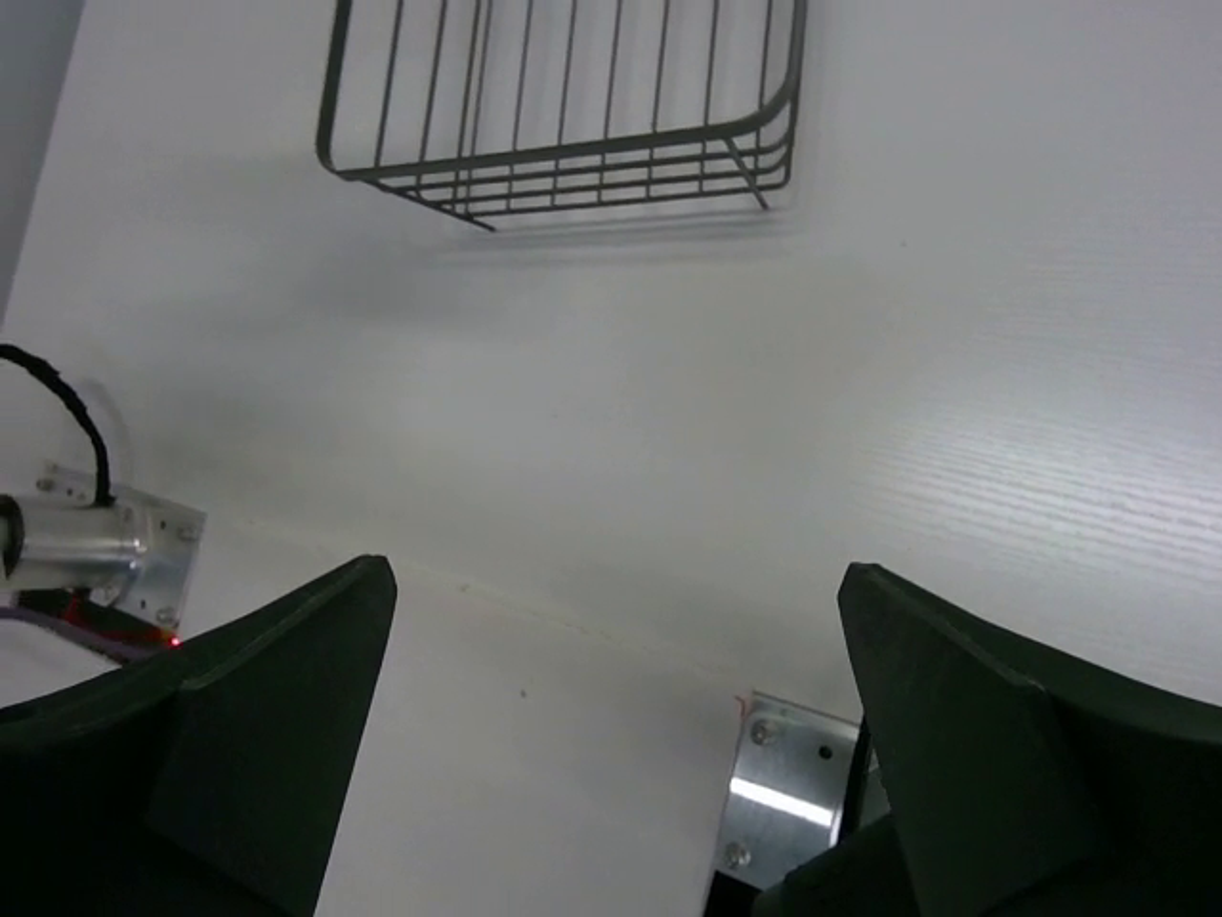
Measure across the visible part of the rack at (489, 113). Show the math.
Real size: about 25.2 cm
Edge pixels: (321, 114), (797, 114)
Apparent size = 797 - 321 = 476 px
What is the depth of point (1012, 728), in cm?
8.4
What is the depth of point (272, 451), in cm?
52.6
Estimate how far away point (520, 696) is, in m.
0.422
